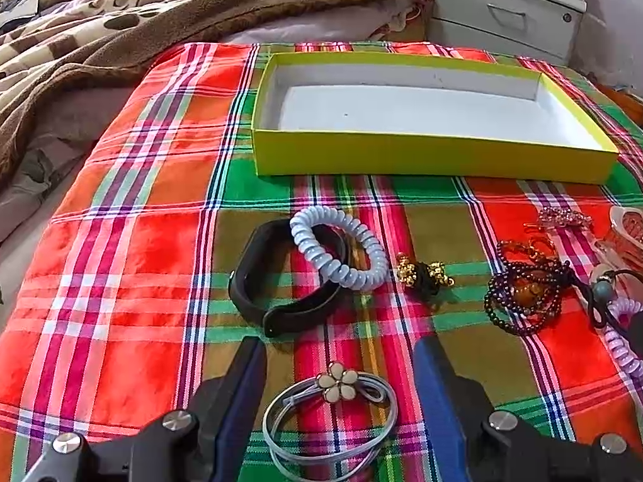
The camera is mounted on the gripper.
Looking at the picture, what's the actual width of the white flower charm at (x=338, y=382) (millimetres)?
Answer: around 16 mm
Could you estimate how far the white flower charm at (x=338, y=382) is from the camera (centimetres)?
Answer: around 15 cm
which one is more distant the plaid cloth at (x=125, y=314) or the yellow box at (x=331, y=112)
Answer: the yellow box
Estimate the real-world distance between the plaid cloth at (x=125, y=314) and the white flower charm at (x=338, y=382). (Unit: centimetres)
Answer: around 11 cm
